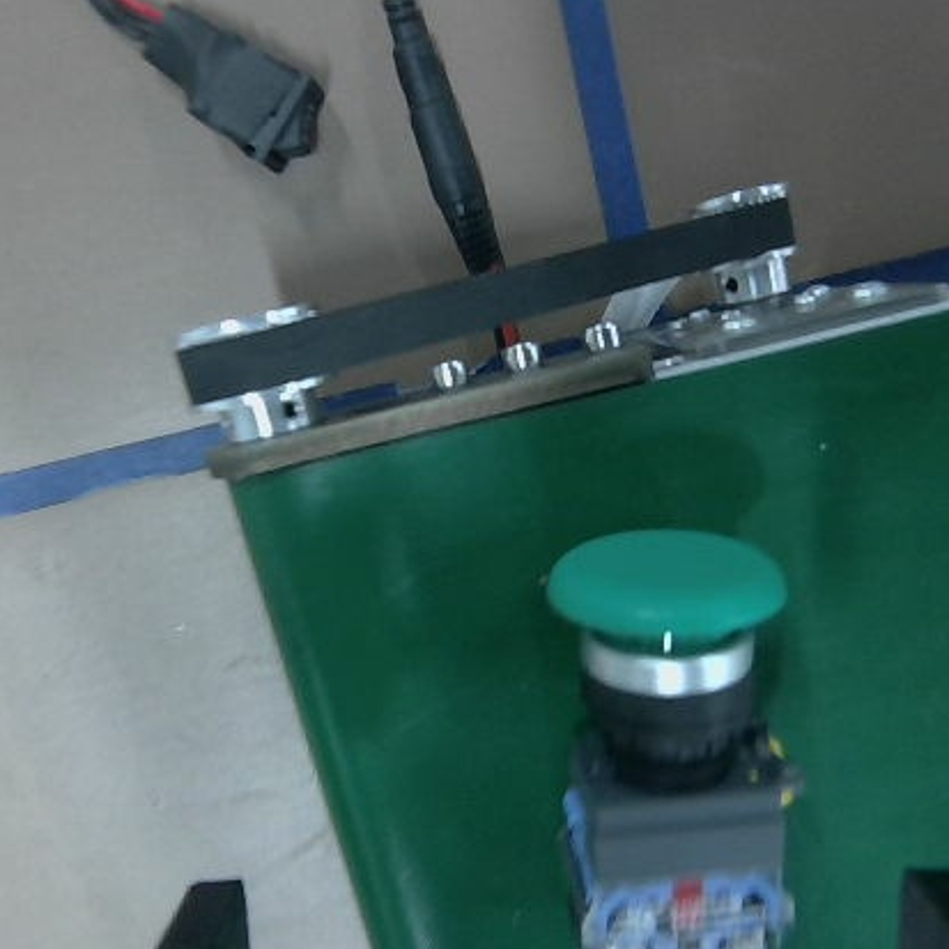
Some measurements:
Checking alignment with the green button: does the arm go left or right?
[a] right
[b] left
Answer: [a] right
